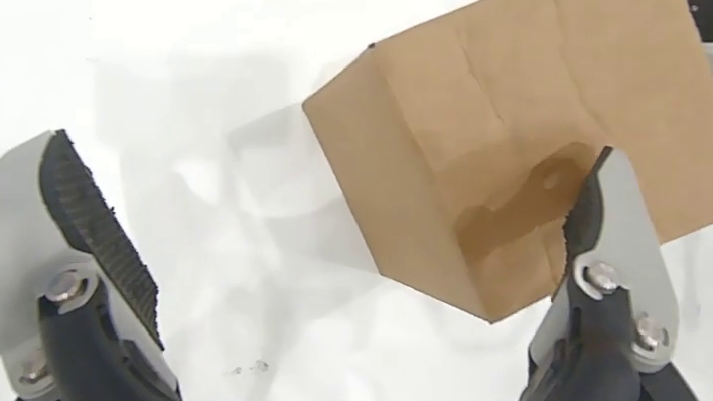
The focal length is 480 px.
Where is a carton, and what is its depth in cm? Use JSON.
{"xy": [544, 79], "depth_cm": 11.6}
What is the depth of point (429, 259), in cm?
14.9
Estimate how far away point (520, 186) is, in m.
0.121
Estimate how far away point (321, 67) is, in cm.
20.3
